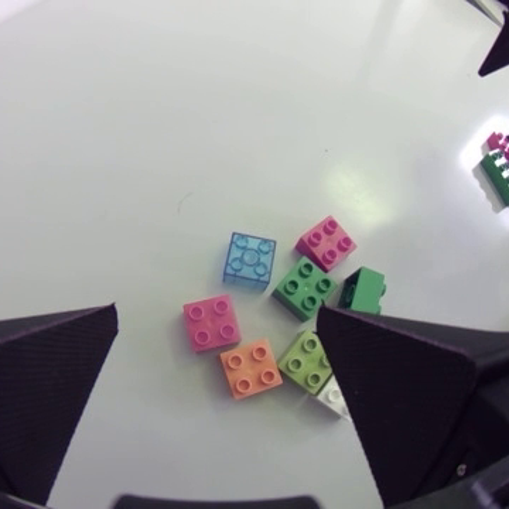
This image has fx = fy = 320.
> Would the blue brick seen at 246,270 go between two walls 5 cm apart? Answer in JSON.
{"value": true}
